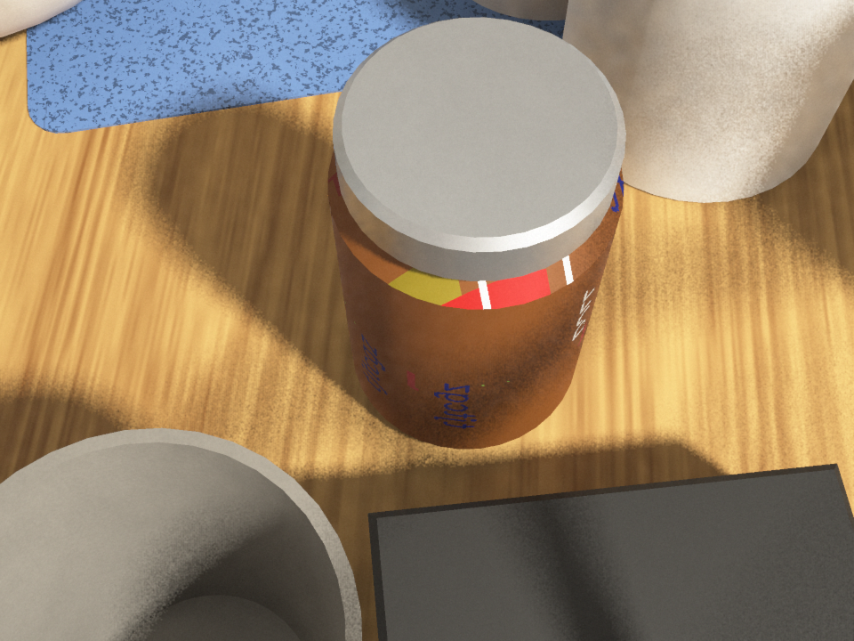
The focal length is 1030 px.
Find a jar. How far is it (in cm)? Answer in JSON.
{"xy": [473, 223], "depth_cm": 19.6}
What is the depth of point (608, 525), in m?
0.233
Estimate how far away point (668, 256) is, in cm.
31.6
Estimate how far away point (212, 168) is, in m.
0.332
